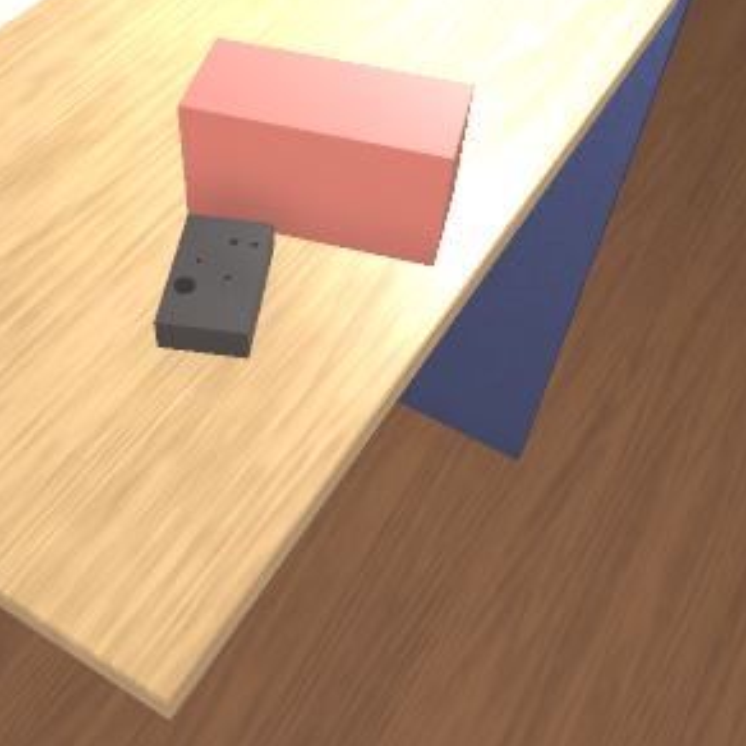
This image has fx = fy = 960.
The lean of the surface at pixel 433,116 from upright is 90°.
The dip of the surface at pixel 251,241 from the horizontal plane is 0°.
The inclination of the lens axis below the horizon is 52°.
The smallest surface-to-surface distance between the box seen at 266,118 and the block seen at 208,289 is 0.016 meters.
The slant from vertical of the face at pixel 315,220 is 0°.
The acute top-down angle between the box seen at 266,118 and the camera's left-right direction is 13°.
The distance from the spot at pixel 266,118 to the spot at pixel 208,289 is 0.127 meters.
